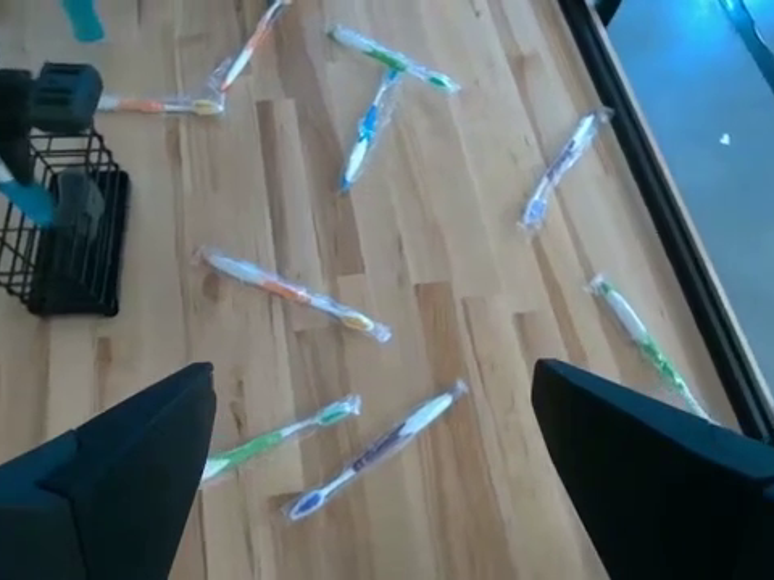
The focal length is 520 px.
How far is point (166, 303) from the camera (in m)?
0.510
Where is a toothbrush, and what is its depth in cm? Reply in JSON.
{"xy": [432, 408], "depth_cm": 47.3}
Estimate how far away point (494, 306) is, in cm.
52.0
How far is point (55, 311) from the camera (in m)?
0.492
